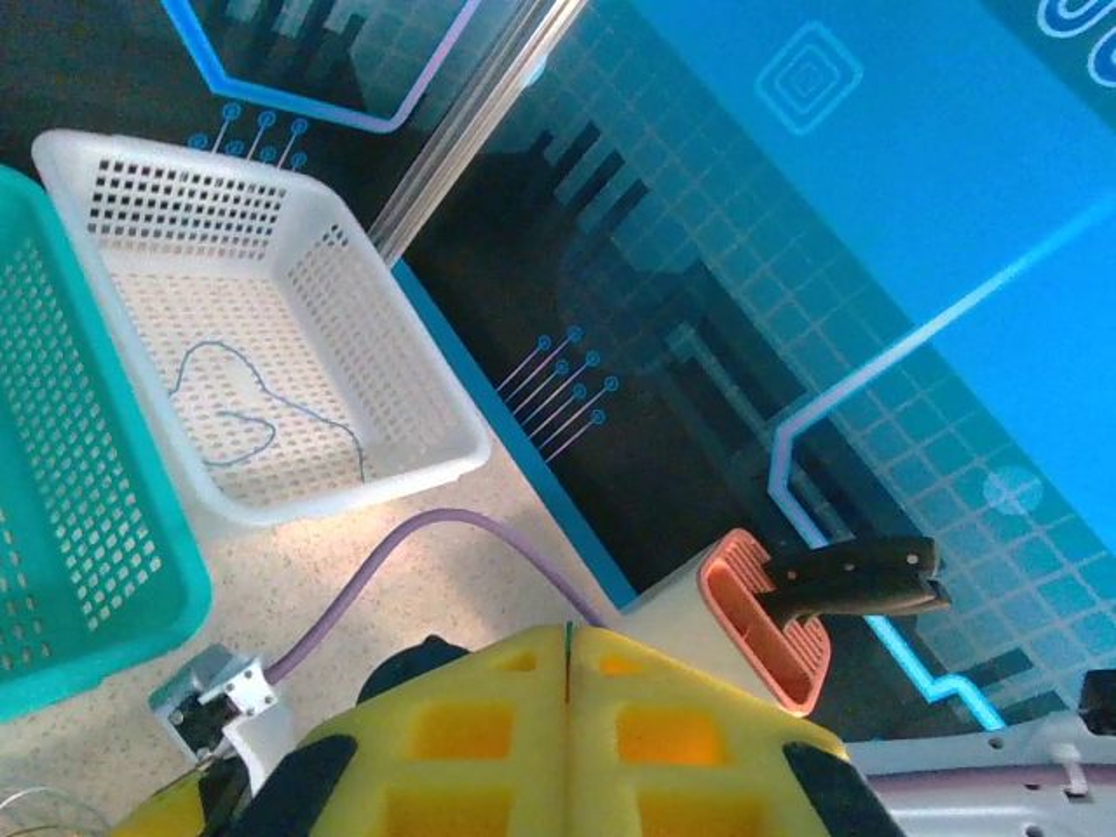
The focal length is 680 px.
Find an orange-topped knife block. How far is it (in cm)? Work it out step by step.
Position in the image: (789, 658)
Opposite edges: (713, 549), (820, 689)
Size in the image = √((820 − 713)² + (689 − 549)²) = 176 px
Real size ≈ 13.4 cm
Depth = focal length × real size / size in the image = 680 × 13.4 / 176 = 51.8 cm
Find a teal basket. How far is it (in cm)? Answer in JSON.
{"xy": [102, 571], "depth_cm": 39.3}
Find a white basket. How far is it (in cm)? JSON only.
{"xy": [300, 396], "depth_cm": 62.5}
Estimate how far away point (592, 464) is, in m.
0.81
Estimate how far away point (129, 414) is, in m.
0.39
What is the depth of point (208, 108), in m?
0.60
